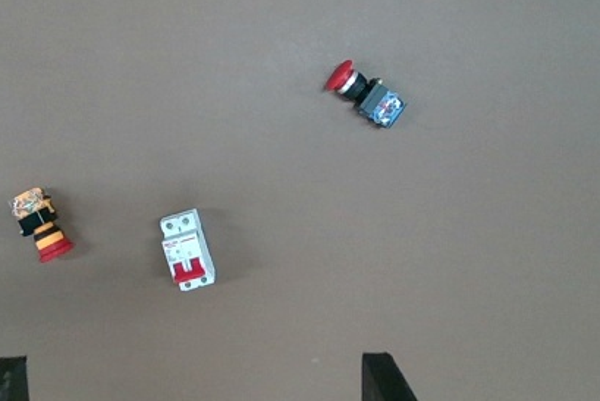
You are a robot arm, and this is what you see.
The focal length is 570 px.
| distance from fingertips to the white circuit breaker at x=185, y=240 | 40.2 cm. |
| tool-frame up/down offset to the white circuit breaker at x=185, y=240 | Down by 6.8 cm. |
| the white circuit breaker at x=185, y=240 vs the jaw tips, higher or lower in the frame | Higher. |
